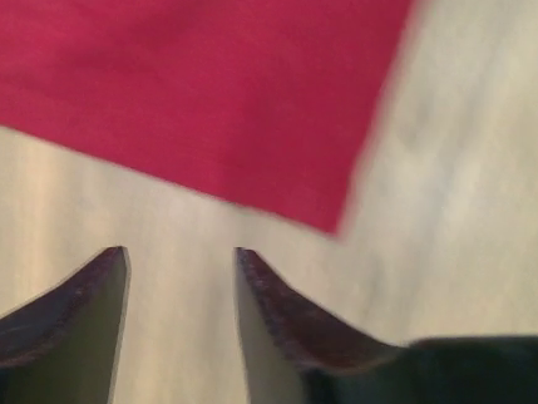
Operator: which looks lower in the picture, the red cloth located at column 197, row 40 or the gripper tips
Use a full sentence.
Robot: In the picture, the gripper tips appear lower than the red cloth located at column 197, row 40.
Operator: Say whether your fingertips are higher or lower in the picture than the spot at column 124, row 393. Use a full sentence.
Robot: The fingertips are higher in the picture.
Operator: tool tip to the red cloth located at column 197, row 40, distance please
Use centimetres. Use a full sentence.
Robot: The gap between the jaw tips and the red cloth located at column 197, row 40 is about 12.0 centimetres.
